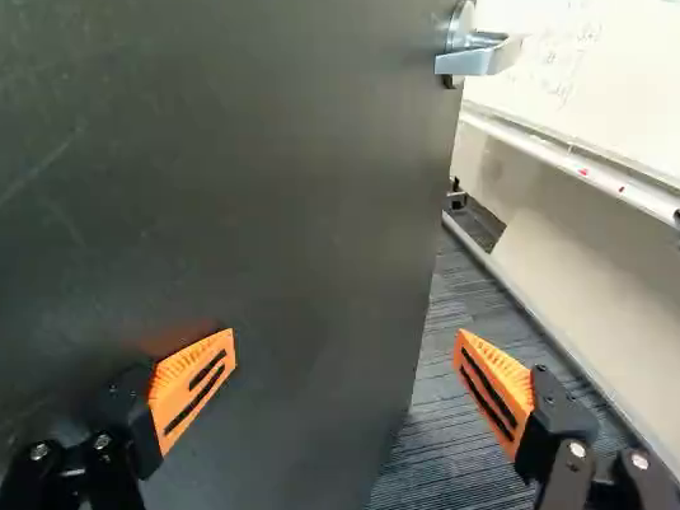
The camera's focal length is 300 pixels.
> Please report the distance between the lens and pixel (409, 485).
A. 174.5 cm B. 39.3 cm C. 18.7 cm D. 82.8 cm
D
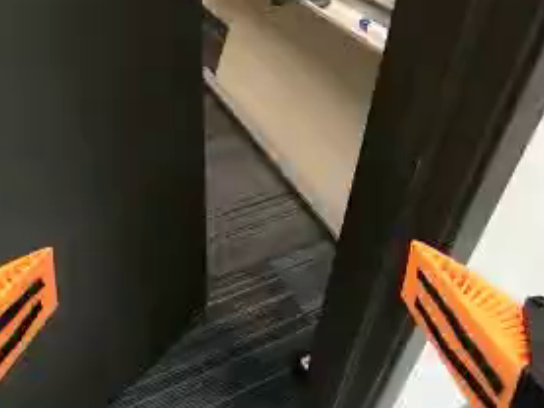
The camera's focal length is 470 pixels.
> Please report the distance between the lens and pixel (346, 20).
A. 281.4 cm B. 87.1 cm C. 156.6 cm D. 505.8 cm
B
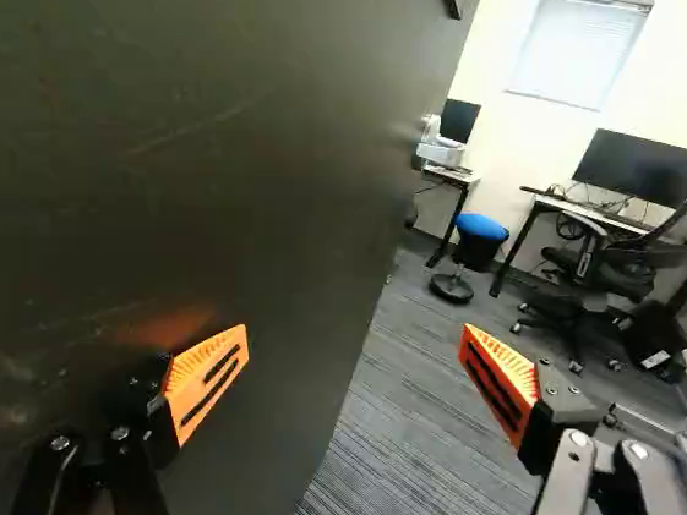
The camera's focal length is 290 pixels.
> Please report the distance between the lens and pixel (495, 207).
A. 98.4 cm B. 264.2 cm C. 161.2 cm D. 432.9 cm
B
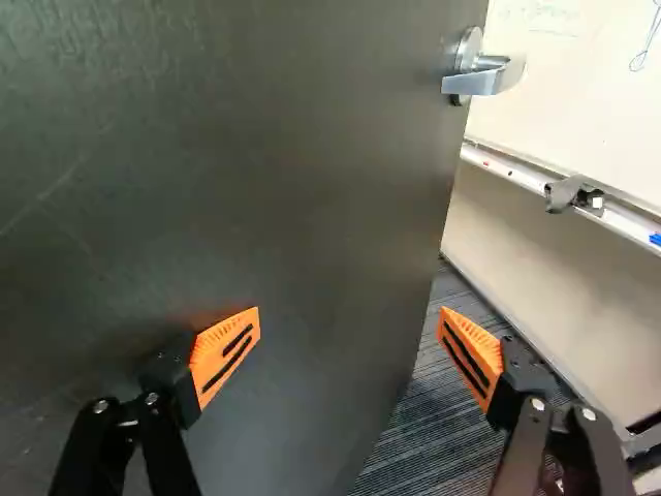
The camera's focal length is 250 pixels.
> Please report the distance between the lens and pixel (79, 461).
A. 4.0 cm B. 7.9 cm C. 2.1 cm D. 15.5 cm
B
